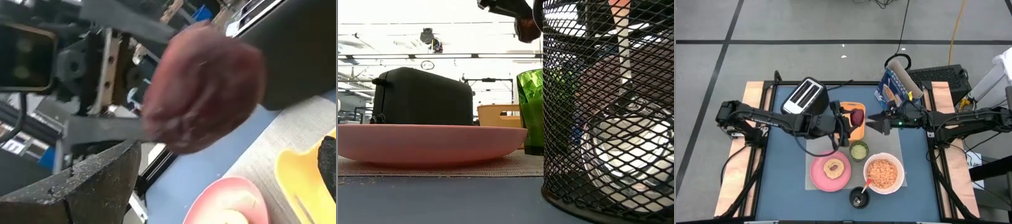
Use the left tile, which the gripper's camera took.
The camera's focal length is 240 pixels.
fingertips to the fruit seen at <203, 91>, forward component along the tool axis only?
1.7 centimetres.
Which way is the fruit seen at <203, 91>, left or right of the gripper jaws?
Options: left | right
left
